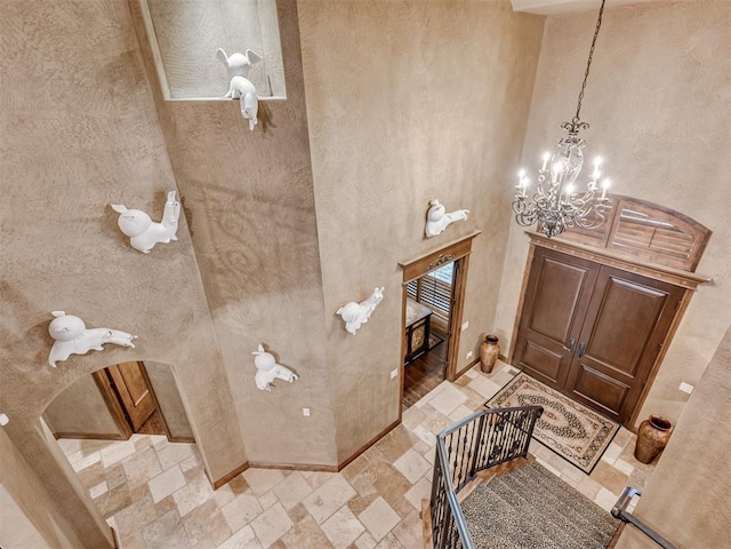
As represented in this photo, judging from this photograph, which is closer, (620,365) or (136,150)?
(136,150)

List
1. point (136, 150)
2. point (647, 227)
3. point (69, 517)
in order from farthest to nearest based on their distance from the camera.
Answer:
point (647, 227), point (69, 517), point (136, 150)

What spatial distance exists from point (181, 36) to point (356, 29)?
4.56 feet

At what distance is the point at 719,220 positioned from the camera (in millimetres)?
4102

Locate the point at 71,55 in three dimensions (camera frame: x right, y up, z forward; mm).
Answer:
(-1996, 1485, 2582)

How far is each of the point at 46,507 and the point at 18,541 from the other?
658 mm

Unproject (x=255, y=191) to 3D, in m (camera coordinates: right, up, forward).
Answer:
(-0.94, 0.71, 3.26)

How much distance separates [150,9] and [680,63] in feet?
16.4

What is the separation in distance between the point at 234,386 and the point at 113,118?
2946 mm

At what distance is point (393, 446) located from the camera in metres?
5.39

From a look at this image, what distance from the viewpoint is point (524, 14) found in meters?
4.41

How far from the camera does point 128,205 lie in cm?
309

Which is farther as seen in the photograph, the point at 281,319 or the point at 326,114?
the point at 281,319

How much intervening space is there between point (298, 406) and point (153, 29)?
3.89 meters

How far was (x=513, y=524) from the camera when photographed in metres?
3.98

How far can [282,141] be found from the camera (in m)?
3.05

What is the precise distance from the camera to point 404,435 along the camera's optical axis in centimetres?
556

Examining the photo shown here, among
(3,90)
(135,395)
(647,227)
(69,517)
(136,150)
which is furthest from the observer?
(135,395)

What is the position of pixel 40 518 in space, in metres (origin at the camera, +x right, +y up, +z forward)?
(-2.61, -1.96, 3.06)

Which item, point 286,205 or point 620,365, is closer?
point 286,205

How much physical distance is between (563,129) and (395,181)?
263 centimetres

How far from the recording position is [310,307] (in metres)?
3.78

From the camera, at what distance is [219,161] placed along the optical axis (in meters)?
3.15
